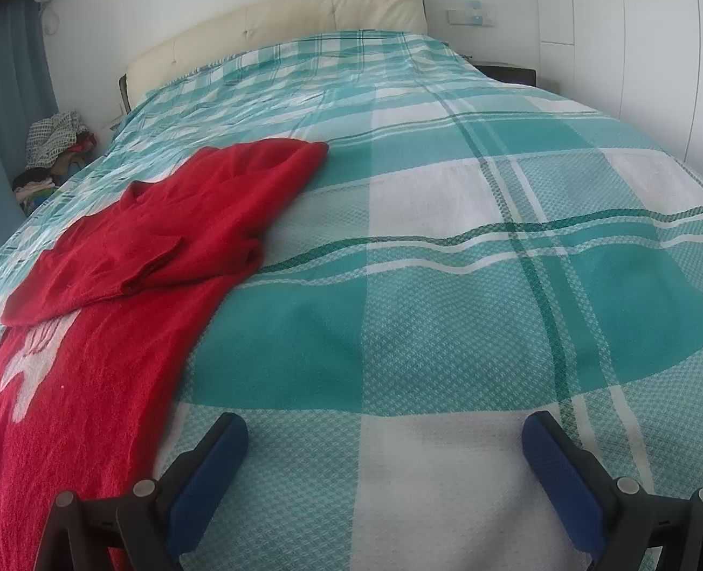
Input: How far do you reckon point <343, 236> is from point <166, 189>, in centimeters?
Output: 23.2
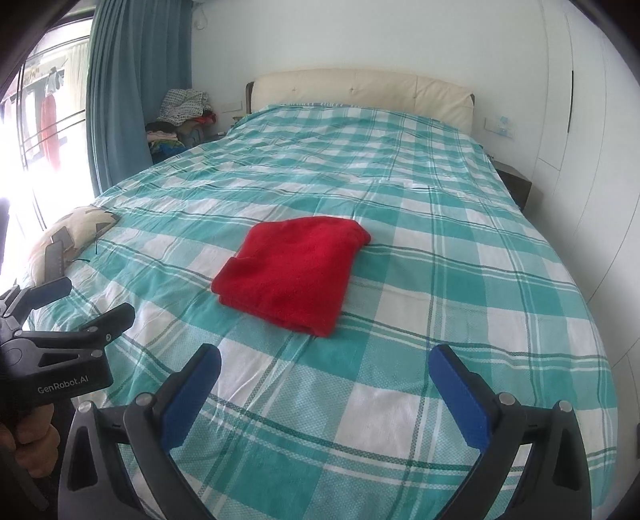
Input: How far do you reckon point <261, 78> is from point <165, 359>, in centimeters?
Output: 207.1
